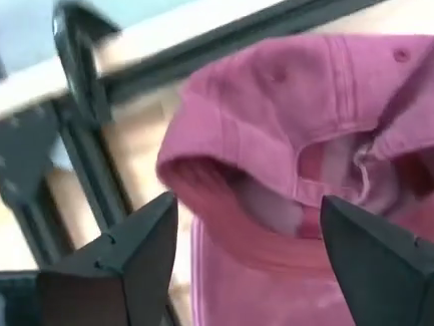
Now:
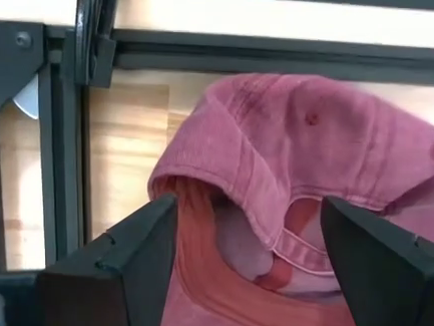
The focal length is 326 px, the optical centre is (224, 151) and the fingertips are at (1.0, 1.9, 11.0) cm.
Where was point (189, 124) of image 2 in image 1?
[176, 121]
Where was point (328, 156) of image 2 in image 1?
[304, 101]
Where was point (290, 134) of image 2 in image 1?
[268, 97]
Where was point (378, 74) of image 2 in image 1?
[328, 13]
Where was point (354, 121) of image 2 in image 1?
[312, 62]
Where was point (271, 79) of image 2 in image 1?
[229, 60]
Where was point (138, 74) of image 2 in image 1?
[133, 102]
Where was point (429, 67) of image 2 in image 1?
out of view
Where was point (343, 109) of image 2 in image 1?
[299, 57]
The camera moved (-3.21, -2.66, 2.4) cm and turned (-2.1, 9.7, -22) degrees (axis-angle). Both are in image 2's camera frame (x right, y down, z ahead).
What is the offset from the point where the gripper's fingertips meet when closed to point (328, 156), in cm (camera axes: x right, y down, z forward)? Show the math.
Match in image 1: (304, 101)
Lens distortion: small
Without the rotation = (304, 101) rotated by (2.1, -9.7, 22) degrees = (263, 113)
Shift in x = 263 − 328 = -65 px
Pixels from centre = 263 − 224 = 39 px
Depth = (focal length × move right − pixels from centre × move ahead) / shift = (326 × (-3.21) − 39 × 2.4) / (-65) = (-1046.46 − 93.6) / (-65) = -1140.06 / (-65) = 17.5 cm
Right of the camera = (x − centre x) × depth / focal length = (328 − 224) × 17.5 / 326 = 5.6 cm
Down from the camera = (y − centre y) × depth / focal length = (156 − 151) × 17.5 / 326 = 0.3 cm
From the fingertips = (right, down, depth) − fingertips = (5.6, 0.3, 17.5) − (1.0, 1.9, 11.0) = (4.6, -1.6, 6.5) cm
Between the fingers? no
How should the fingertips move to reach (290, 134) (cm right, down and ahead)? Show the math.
Match in image 1: (268, 97)
Lens distortion: small
Without the rotation = (268, 97) rotated by (2.1, -9.7, 22) degrees = (233, 96)
Shift in x = 233 − 290 = -57 px
Pixels from centre = 233 − 224 = 9 px
Depth = (focal length × move right − pixels from centre × move ahead) / shift = (326 × (-3.21) − 9 × 2.4) / (-57) = (-1046.46 − 21.6) / (-57) = -1068.06 / (-57) = 18.7 cm
Right of the camera = (x − centre x) × depth / focal length = (290 − 224) × 18.7 / 326 = 3.8 cm
Down from the camera = (y − centre y) × depth / focal length = (134 − 151) × 18.7 / 326 = -1.0 cm
From the fingertips = (right, down, depth) − fingertips = (3.8, -1.0, 18.7) − (1.0, 1.9, 11.0) = (2.8, -2.9, 7.7) cm
Between the fingers? no
